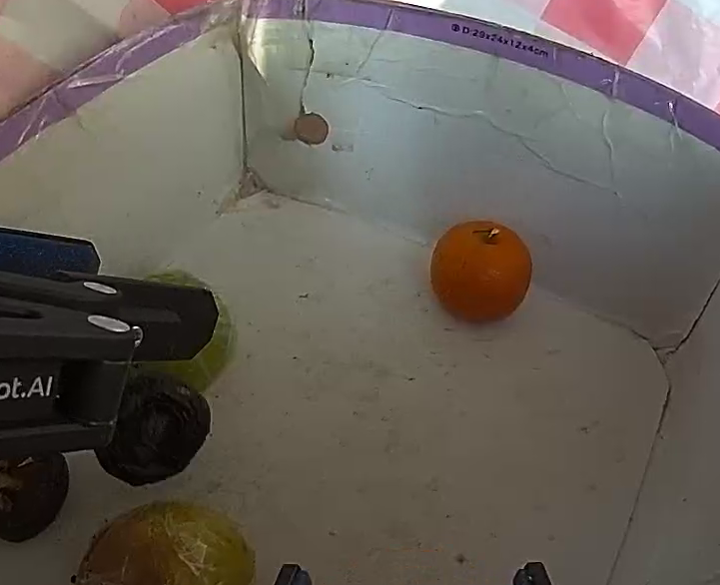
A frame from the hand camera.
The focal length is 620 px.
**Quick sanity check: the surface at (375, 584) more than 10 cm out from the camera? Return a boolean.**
True

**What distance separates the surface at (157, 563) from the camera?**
16.4 cm.

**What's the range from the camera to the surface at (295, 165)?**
31.5 cm.

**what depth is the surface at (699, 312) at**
23.5 cm.

